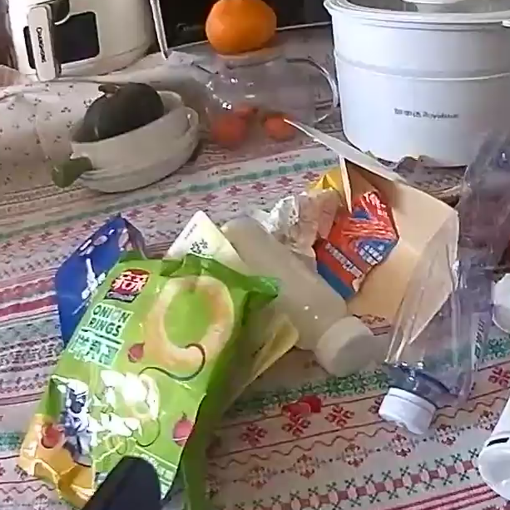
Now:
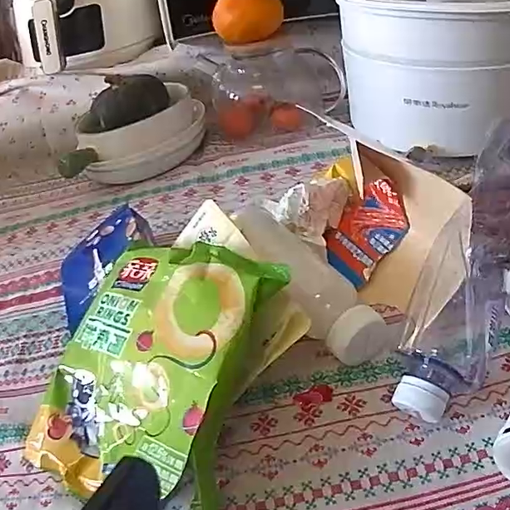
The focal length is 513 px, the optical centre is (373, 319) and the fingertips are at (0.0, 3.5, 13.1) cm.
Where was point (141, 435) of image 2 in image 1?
[133, 445]
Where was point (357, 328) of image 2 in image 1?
[345, 339]
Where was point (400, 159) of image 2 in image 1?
[387, 173]
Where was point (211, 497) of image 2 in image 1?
[201, 507]
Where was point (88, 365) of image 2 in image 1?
[81, 375]
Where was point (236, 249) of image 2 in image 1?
[226, 261]
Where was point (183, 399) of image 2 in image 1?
[173, 411]
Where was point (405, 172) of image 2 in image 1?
[393, 185]
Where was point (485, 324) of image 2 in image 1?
[472, 335]
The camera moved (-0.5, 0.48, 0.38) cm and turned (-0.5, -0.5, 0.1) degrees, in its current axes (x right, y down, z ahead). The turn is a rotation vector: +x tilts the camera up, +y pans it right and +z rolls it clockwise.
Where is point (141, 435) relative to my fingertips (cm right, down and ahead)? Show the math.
Match in image 1: (133, 445)
Lens distortion: too large to triangulate
Estimated depth ≈ 26.4 cm
Right of the camera ≈ -13.1 cm
Down from the camera ≈ 6.6 cm
Offset = (right, down, depth) − fingertips = (-13.1, 6.6, 26.4) − (0.0, 3.5, 13.1) = (-13.1, 3.1, 13.3) cm
Is that point where the fingertips would close? no
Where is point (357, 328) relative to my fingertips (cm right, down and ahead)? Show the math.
Match in image 1: (345, 339)
Lens distortion: small
Without the rotation = (345, 339) rotated by (0.5, 0.5, -0.1) degrees = (350, 335)
Parallax in x = 350 − 357 = -7 px, too small to triangulate
Estimated depth ≈ 31.8 cm
Right of the camera = (x − centre x) × depth / focal length = (357 − 373) × 31.8 / 513 = -1.0 cm
Down from the camera = (y − centre y) × depth / focal length = (328 − 319) × 31.8 / 513 = 0.6 cm
Offset = (right, down, depth) − fingertips = (-1.0, 0.6, 31.8) − (0.0, 3.5, 13.1) = (-1.0, -2.9, 18.7) cm
Is that point where the fingertips would close? no
